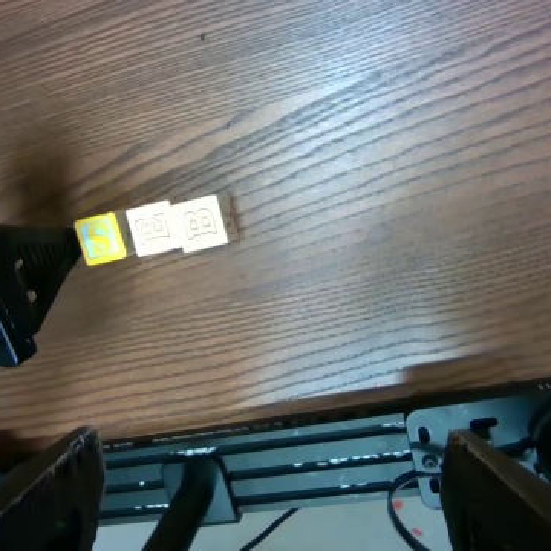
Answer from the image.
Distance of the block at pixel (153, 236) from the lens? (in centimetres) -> 30.9 centimetres
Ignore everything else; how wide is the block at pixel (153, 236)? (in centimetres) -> 2.6 centimetres
